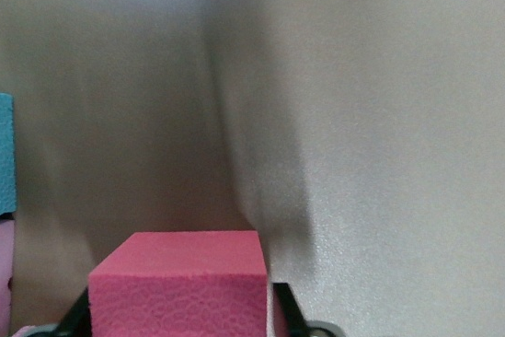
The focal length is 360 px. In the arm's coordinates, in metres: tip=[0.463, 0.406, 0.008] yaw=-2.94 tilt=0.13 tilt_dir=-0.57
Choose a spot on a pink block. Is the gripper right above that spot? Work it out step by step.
Pink block: at (178, 298)
Spot straight below the gripper: (189, 294)
Offset right in the image ~ 0.005 m (as if seen from straight overhead; perspective puts the point's pixel left of the landing spot)
Offset up in the image ~ 0.018 m
Image right, in the arm's axes = (cos(yaw), sin(yaw)) = (cos(-2.94), sin(-2.94)) = (-0.980, -0.200)
Image up, in the arm's axes = (-sin(yaw), cos(yaw)) = (0.200, -0.980)
Move = offset right * image right + offset up * image up = 0.005 * (-0.980, -0.200) + 0.018 * (0.200, -0.980) = (-0.001, -0.019) m
Target = tip + move = (0.463, 0.406) + (-0.001, -0.019) = (0.462, 0.387) m
Distance to move = sqrt((-0.001)**2 + (-0.019)**2) = 0.019 m
Lined up (within 0.02 m)? 0.019 < 0.02, so yes
